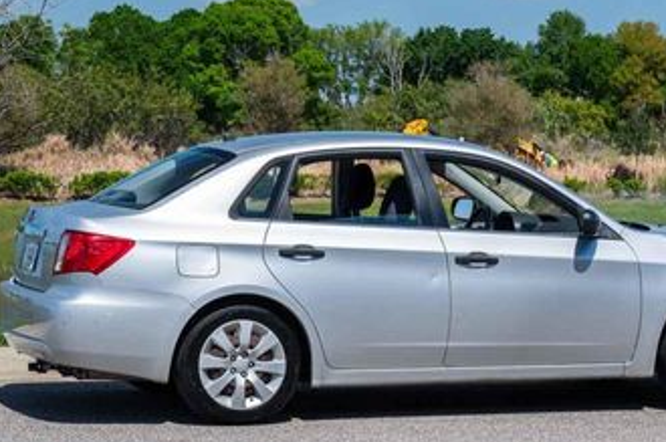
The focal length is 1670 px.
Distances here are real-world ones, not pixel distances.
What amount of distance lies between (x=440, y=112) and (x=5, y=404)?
165 feet

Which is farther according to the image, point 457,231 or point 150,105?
point 150,105

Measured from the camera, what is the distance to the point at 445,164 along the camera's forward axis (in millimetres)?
10206

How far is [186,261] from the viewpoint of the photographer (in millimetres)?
9262

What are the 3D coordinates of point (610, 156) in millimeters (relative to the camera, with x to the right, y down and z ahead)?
(7566, -1769, 45137)

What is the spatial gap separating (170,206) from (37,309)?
36.6 inches

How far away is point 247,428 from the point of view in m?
9.28

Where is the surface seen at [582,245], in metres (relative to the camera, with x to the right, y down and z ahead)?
(1.49, 0.14, 9.92)

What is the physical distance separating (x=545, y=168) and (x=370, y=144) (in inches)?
1298

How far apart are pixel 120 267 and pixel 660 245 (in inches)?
129

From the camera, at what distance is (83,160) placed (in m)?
45.0

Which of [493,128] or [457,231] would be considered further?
[493,128]

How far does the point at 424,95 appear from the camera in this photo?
217 ft

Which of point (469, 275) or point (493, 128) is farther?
point (493, 128)

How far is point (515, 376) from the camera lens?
984cm

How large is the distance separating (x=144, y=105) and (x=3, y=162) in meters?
11.0

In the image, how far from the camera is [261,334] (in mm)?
9366

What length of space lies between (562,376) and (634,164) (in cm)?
3365

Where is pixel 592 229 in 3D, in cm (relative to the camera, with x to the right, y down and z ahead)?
(155, 5, 988)

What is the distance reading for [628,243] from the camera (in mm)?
10025

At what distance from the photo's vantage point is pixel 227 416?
9291 mm
